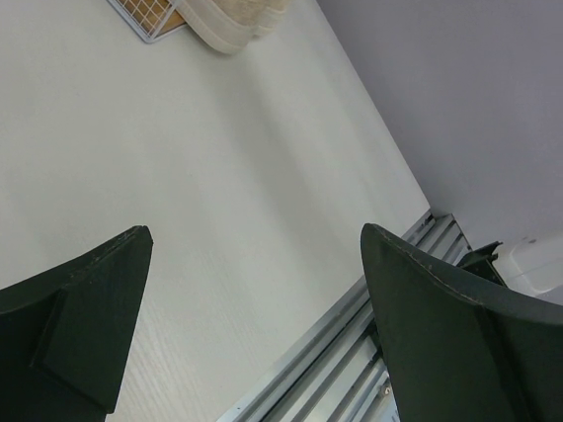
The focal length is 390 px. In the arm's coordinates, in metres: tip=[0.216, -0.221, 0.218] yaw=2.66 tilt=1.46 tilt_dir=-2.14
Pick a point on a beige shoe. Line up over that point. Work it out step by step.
Beige shoe: at (223, 4)
Going straight down, the gripper lands at: (90, 325)
Offset right in the picture ≈ 0.048 m
Offset up in the picture ≈ 0.347 m
Picture right, in the arm's axes = (cos(yaw), sin(yaw)) = (cos(2.66), sin(2.66)) = (-0.886, 0.463)
Picture up, in the arm's axes = (-sin(yaw), cos(yaw)) = (-0.463, -0.886)
Move = offset right × picture right + offset up × picture up = 0.048 × (-0.886, 0.463) + 0.347 × (-0.463, -0.886) = (-0.203, -0.285) m
Target = tip + move = (0.216, -0.221) + (-0.203, -0.285) = (0.013, -0.506) m
Distance to move = √((-0.203)² + (-0.285)²) = 0.350 m
Lined up before the move (within 0.02 m)? 0.350 ≥ 0.02, so no
